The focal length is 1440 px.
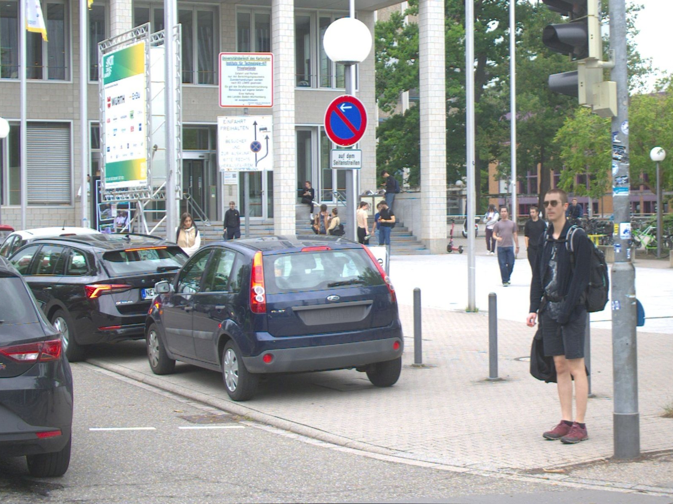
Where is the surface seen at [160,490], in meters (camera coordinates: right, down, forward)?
(-1.07, 1.44, 8.75)

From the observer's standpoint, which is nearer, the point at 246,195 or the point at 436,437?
the point at 436,437

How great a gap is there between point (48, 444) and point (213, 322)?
5.75 meters

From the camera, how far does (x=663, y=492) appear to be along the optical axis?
853 centimetres

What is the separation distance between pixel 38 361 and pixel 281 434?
373cm

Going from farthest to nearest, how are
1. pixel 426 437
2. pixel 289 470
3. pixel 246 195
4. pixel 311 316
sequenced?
pixel 246 195
pixel 311 316
pixel 426 437
pixel 289 470

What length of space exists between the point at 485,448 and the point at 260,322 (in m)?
3.23

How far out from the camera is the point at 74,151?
4938 cm

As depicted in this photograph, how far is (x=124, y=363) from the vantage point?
16.8m

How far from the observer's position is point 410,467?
31.7 ft

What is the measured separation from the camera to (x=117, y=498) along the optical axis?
8.47 meters

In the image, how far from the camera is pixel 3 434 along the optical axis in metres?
7.96

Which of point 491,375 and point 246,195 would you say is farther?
point 246,195

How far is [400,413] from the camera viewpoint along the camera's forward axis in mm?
12123

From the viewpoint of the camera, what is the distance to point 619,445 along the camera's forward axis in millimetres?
9951

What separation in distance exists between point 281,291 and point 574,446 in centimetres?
379

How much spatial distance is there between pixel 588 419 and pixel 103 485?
11.6 feet

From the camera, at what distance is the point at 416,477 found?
9222 millimetres

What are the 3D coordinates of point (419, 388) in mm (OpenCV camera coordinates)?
(785, 1291, 13682)

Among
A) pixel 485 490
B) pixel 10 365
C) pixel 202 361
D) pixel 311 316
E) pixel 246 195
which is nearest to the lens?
pixel 10 365

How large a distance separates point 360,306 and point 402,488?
13.9 ft

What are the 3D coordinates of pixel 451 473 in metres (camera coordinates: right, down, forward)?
(0.74, 1.43, 9.32)
